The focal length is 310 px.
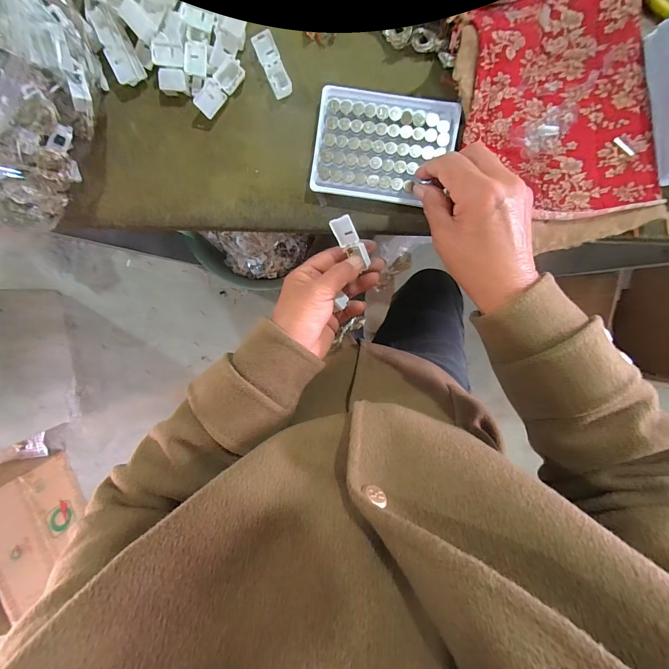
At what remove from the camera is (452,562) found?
4.96 inches

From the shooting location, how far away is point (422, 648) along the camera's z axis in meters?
0.131

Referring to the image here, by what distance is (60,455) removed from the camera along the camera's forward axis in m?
1.034

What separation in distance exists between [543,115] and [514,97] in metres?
0.033

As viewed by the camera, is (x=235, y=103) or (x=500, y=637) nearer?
(x=500, y=637)

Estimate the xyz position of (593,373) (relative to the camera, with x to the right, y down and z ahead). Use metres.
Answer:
(0.185, 0.028, 0.219)

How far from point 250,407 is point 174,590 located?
0.397 ft

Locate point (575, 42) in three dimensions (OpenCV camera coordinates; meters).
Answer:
(0.212, -0.256, 0.270)

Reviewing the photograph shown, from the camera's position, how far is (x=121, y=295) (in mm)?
1031

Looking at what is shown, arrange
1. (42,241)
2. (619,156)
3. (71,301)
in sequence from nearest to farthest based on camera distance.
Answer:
(619,156) < (42,241) < (71,301)

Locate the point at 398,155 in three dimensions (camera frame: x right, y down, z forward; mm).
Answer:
(60, -167, 286)

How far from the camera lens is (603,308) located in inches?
28.45

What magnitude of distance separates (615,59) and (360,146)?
23.3cm

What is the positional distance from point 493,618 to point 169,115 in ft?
1.410

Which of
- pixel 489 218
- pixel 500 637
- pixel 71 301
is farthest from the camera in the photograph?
pixel 71 301

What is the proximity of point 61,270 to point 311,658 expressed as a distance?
1237mm

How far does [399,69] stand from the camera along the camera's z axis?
28.9cm

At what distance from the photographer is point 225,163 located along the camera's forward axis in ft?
1.002

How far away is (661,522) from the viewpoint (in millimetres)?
194

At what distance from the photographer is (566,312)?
23.1cm

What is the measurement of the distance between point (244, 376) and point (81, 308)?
43.07 inches

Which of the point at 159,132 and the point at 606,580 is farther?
the point at 159,132

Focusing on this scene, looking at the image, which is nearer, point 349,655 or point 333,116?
point 349,655
